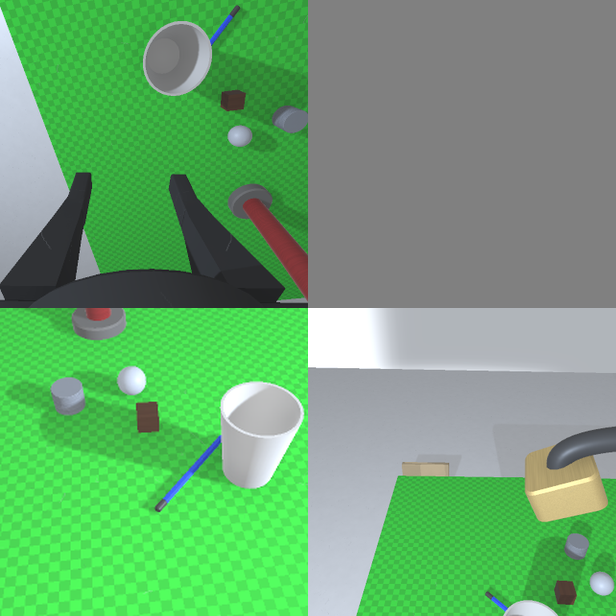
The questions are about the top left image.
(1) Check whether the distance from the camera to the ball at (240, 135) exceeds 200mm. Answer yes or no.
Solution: yes
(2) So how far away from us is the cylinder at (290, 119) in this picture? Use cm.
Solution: about 40.0cm
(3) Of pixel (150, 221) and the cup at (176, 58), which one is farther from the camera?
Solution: pixel (150, 221)
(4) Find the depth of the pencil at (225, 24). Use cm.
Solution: about 33.3cm
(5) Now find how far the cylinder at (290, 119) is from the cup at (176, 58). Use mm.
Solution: about 225mm
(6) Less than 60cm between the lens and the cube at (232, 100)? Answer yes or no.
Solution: yes
